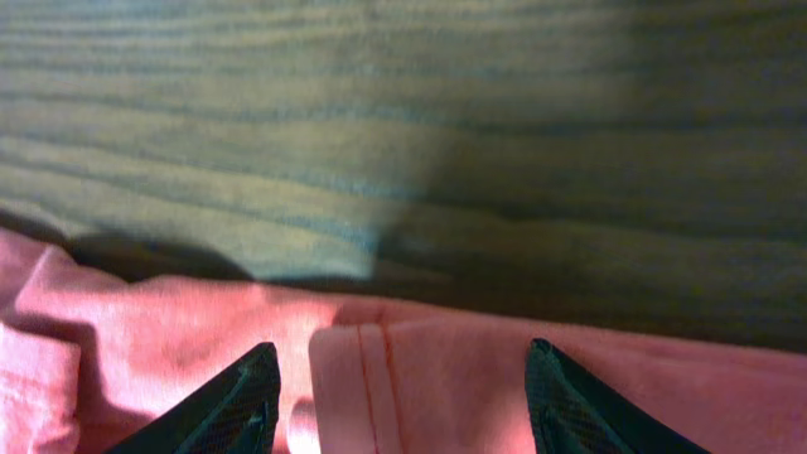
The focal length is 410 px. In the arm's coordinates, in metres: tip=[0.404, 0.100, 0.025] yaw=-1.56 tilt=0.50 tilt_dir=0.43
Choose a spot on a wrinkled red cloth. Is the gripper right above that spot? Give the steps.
Wrinkled red cloth: at (401, 371)
Spot straight below the gripper: (417, 347)
Gap right in the image ≈ -0.005 m
Gap up in the image ≈ -0.007 m
Image right, in the arm's axes = (cos(yaw), sin(yaw)) = (cos(-1.56), sin(-1.56)) = (0.011, -1.000)
Image up, in the arm's axes = (-sin(yaw), cos(yaw)) = (1.000, 0.011)
Move = gap right * image right + gap up * image up = -0.005 * (0.011, -1.000) + (-0.007) * (1.000, 0.011) = (-0.007, 0.005) m
New position = tip + move = (0.404, 0.100) + (-0.007, 0.005) = (0.397, 0.105) m
Distance to move = sqrt((-0.007)^2 + 0.005^2) = 0.009 m
Lined up (within 0.02 m)? 0.009 < 0.02, so yes
